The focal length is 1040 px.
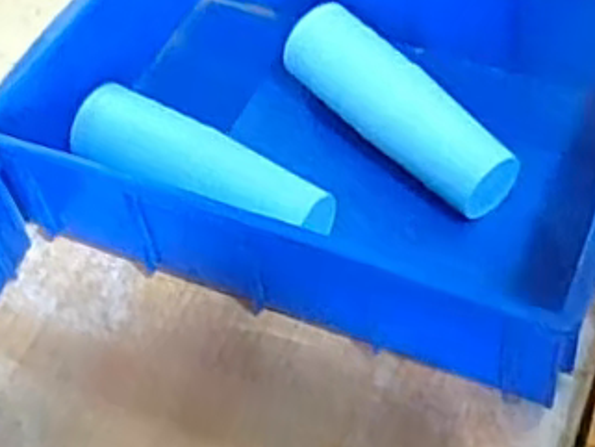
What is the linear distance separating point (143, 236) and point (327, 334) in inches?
5.21

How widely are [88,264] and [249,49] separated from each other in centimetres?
21.6

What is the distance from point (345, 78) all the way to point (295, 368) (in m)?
0.21

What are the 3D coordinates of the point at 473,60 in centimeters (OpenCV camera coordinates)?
(13.4, -12.4, 77.4)

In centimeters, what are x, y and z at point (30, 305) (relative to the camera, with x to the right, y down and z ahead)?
(-17.7, 5.3, 70.6)

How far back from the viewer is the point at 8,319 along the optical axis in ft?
2.30

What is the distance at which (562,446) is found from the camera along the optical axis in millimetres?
604

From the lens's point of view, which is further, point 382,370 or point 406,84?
point 406,84

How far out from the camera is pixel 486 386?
0.62 metres

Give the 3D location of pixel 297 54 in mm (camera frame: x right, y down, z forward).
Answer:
(0, -123, 746)

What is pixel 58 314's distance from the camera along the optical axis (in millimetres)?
699

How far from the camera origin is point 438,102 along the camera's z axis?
704 millimetres

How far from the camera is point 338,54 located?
28.96 inches

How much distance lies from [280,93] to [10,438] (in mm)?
313

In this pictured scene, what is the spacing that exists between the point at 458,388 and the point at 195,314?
177 millimetres

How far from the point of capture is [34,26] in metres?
0.87

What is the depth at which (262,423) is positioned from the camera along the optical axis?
64.0 centimetres

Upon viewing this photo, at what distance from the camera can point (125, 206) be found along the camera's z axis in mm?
653

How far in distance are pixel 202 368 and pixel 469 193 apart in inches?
8.13
